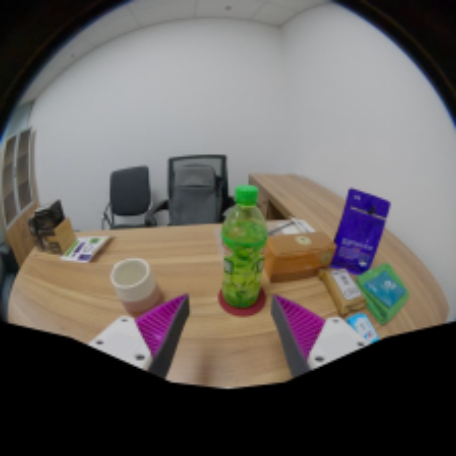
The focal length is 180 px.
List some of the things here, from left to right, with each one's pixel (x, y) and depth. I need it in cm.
white booklet: [86, 247], 42.4 cm
black chair: [129, 188], 122.0 cm
white ceramic cup: [133, 281], 28.9 cm
black mesh office chair: [184, 174], 104.3 cm
black chair: [218, 165], 118.5 cm
green plastic bottle: [243, 226], 21.8 cm
dark red coaster: [259, 304], 29.3 cm
brown cardboard box: [288, 257], 31.1 cm
brown snack package: [347, 298], 24.8 cm
purple pouch: [363, 218], 30.9 cm

